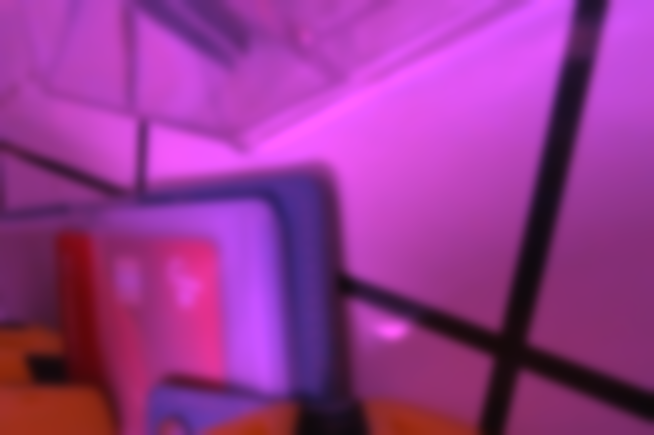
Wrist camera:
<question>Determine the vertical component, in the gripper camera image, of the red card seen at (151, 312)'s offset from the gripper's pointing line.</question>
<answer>up: 0.2 inches</answer>
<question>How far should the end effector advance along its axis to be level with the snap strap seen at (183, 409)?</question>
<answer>roughly 0.6 inches</answer>
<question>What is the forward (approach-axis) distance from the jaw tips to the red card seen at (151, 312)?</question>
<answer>roughly 1.1 inches</answer>
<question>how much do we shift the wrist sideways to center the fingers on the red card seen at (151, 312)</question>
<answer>left: 1.6 inches</answer>
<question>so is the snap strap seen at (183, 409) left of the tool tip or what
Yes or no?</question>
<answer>yes</answer>
